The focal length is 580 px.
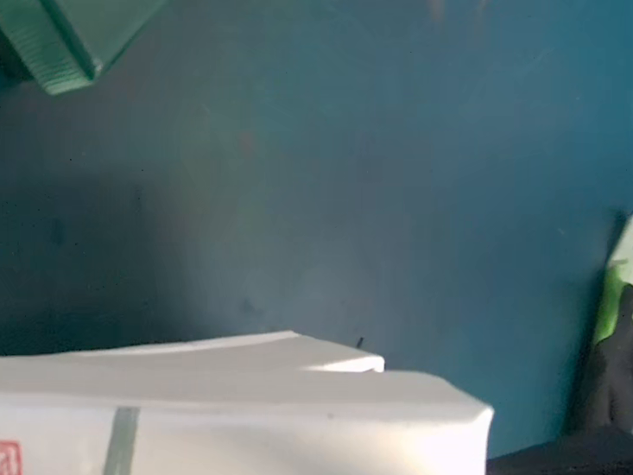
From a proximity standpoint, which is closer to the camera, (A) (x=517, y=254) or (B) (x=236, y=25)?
(B) (x=236, y=25)

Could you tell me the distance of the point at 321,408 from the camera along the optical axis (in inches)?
3.07

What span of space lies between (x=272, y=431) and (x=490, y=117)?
0.271 m

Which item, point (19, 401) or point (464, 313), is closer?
point (19, 401)

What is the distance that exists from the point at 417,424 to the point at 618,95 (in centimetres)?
46.7

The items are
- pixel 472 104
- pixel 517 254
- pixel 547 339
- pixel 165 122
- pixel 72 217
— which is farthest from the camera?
pixel 547 339

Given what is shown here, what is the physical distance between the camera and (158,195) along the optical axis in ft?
0.510

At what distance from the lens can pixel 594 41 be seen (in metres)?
0.434

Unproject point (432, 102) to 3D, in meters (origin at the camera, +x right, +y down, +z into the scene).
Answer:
(0.047, -0.056, 0.272)

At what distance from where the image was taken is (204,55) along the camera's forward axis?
164 millimetres

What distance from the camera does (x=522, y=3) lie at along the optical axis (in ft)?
1.107

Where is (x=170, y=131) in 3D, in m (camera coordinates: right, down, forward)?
(-0.042, -0.027, 0.157)

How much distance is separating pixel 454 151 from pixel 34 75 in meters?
0.220

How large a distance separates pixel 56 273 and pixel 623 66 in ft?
1.547

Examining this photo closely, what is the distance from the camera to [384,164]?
0.805ft

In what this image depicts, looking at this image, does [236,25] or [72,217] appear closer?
[72,217]

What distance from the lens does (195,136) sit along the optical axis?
0.164 metres

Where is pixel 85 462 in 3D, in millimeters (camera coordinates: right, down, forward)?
(-29, 27, 69)

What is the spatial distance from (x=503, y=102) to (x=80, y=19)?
0.893ft

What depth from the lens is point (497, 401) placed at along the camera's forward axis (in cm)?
35.5

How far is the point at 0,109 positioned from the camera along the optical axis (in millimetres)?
117

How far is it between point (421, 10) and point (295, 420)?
0.218m

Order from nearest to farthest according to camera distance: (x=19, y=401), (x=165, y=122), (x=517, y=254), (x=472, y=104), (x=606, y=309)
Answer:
1. (x=19, y=401)
2. (x=165, y=122)
3. (x=472, y=104)
4. (x=517, y=254)
5. (x=606, y=309)
